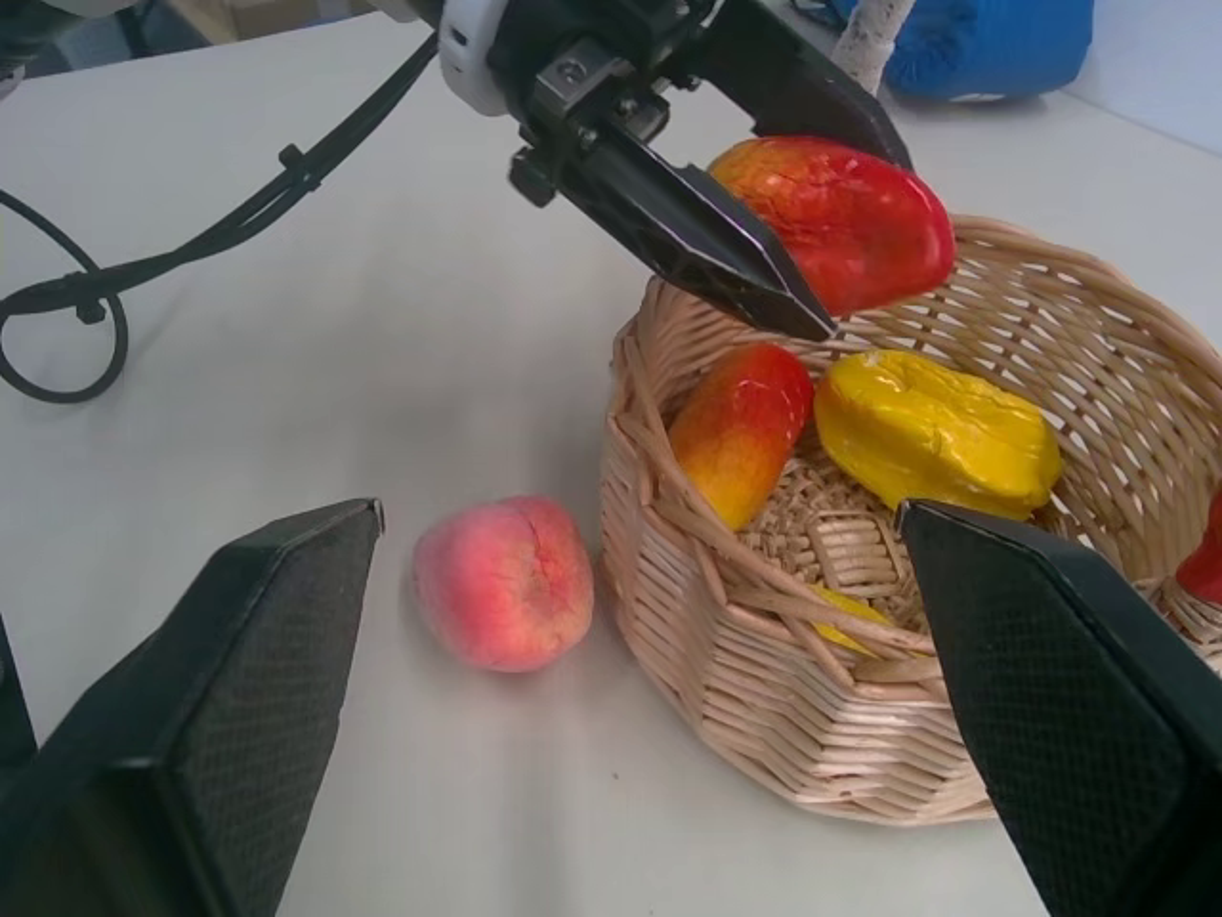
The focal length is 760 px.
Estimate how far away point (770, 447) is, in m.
0.270
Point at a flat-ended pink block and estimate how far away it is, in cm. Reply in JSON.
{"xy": [503, 574], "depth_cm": 23.4}
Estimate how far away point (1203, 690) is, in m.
0.059
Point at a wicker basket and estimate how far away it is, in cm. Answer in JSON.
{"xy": [850, 734], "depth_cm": 19.7}
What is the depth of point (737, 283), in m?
0.174
